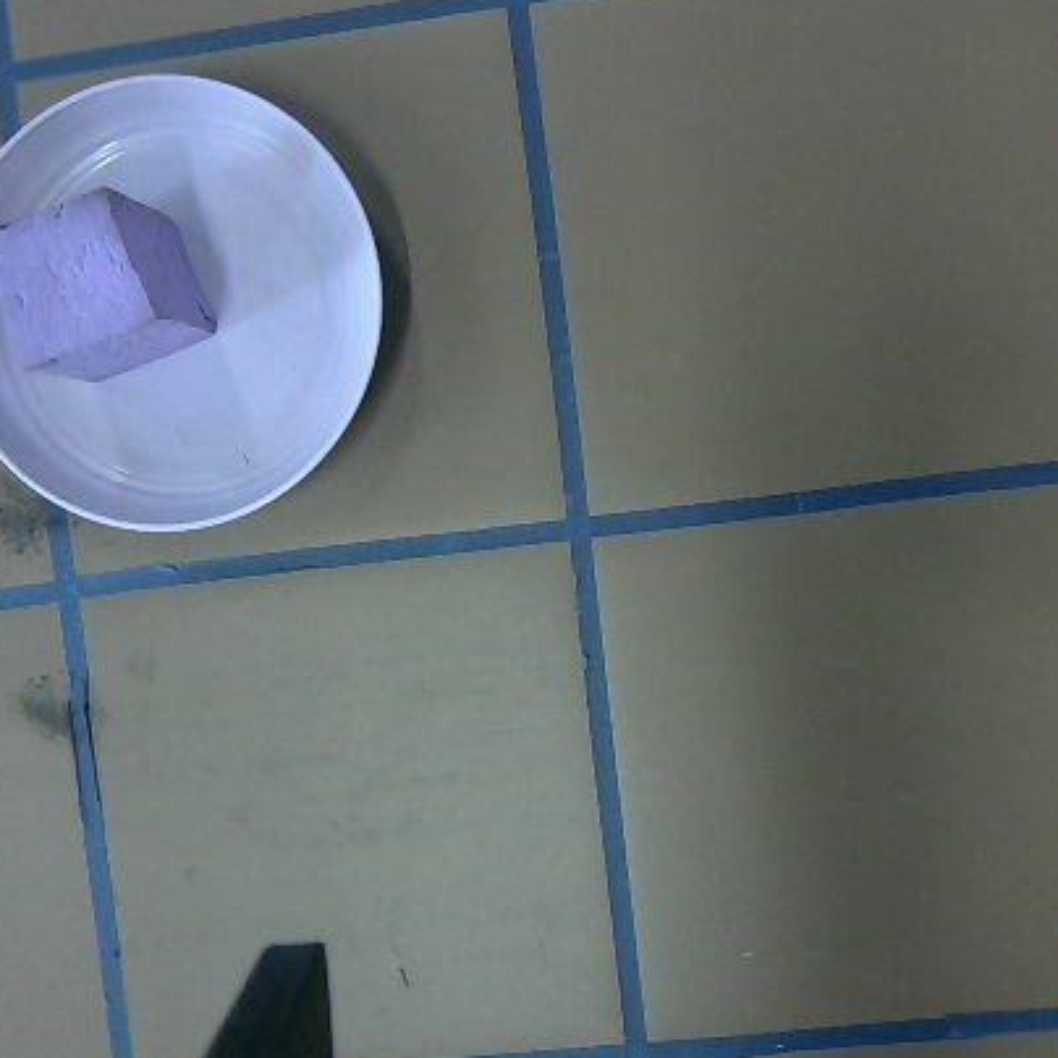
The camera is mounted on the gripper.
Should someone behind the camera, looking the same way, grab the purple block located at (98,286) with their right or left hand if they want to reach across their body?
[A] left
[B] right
B
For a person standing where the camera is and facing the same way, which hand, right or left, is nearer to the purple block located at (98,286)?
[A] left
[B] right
A
